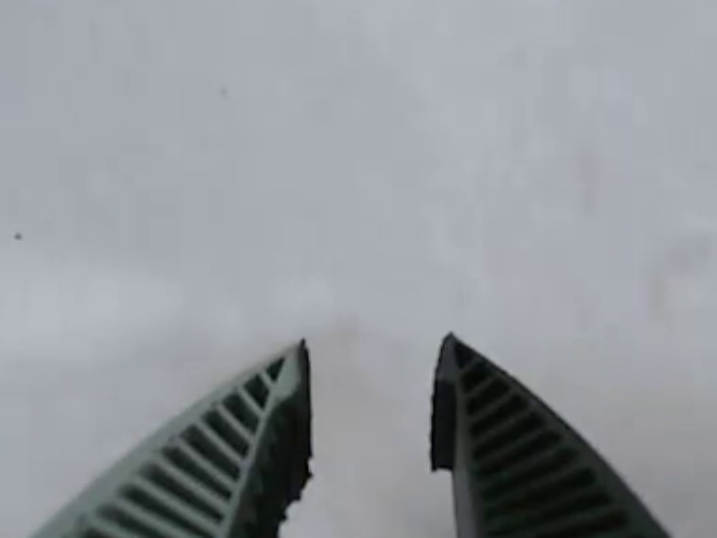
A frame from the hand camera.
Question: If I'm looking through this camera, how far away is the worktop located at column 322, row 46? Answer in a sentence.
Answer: It's roughly 12.7 centimeters from the lens.

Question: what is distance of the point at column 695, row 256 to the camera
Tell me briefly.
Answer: 13.7 centimeters or so.

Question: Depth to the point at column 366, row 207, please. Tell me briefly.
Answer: Depth: 13.3 centimeters.

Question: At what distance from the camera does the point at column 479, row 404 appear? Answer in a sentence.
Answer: I'd estimate 11.6 centimeters.

